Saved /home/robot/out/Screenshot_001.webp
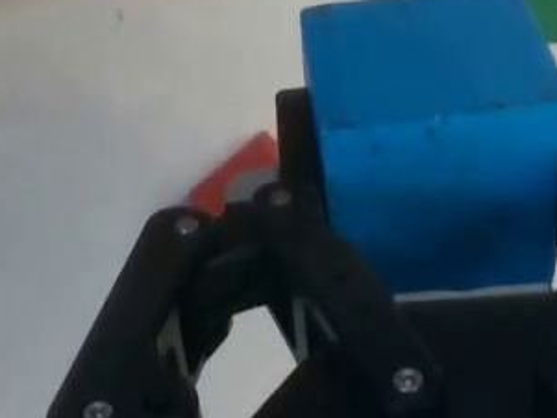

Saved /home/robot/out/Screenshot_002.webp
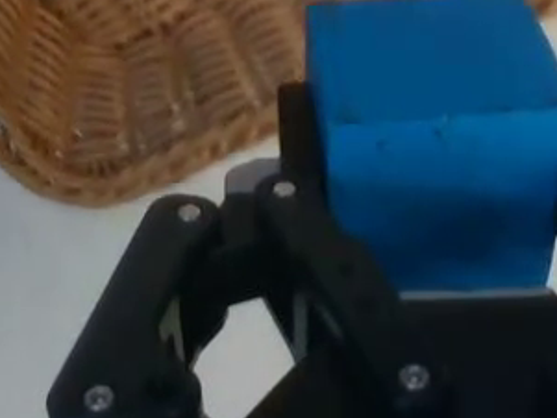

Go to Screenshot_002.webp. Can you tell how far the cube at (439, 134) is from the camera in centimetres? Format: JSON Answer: {"answer_cm": 19}
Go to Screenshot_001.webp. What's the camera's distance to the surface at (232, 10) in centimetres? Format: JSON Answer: {"answer_cm": 49}
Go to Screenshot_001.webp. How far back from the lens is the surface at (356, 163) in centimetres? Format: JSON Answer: {"answer_cm": 19}
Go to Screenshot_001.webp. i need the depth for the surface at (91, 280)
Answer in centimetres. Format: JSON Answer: {"answer_cm": 56}
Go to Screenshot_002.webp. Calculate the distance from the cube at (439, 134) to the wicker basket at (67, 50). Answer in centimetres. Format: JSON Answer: {"answer_cm": 25}
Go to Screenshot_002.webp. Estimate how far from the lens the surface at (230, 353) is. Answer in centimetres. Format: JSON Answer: {"answer_cm": 54}
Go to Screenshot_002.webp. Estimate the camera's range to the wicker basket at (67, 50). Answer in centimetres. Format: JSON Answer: {"answer_cm": 41}
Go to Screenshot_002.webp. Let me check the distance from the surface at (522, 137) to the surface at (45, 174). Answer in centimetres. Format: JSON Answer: {"answer_cm": 23}
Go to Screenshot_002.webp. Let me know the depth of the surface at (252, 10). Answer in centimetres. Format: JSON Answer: {"answer_cm": 41}
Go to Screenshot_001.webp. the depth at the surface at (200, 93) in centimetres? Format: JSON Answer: {"answer_cm": 51}
